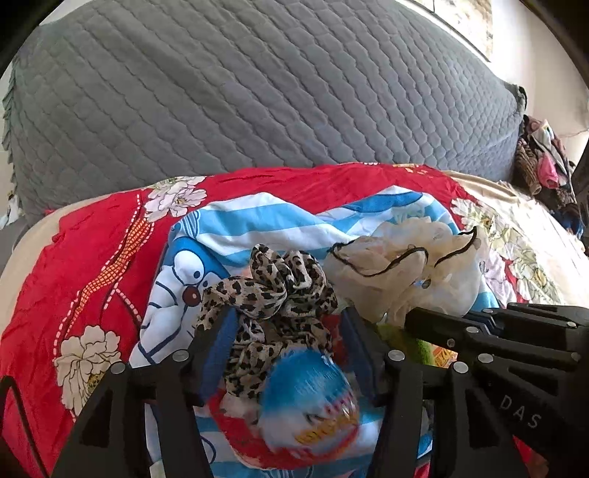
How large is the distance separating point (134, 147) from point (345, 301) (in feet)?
1.539

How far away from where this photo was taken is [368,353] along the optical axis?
3.07 inches

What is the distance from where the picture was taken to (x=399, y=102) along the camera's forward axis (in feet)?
1.473

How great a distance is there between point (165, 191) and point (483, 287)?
17.01 inches

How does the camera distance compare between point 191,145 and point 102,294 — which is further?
point 191,145

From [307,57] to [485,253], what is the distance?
47.9 cm

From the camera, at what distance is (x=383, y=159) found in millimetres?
525

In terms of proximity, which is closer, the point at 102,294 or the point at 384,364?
the point at 384,364

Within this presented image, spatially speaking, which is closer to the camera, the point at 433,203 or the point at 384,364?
the point at 384,364

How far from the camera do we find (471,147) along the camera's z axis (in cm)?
57.8

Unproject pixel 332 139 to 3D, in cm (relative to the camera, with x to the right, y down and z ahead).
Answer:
(9.2, -25.4, 46.2)

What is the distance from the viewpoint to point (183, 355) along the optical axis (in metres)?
0.074

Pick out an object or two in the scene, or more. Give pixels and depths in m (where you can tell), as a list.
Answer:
- blurred blue-and-white fuzzy toy (313, 400)
- grey quilted cover (239, 91): 0.352 m
- leopard-print scrunchie (272, 294): 0.113 m
- red flowered sheet (73, 257)

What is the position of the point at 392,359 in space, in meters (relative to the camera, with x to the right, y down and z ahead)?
(0.037, 0.040, 0.071)

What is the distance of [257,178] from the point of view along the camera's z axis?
35.8cm

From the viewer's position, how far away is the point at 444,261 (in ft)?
0.346

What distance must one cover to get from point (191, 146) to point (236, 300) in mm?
396

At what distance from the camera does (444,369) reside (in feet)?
0.213
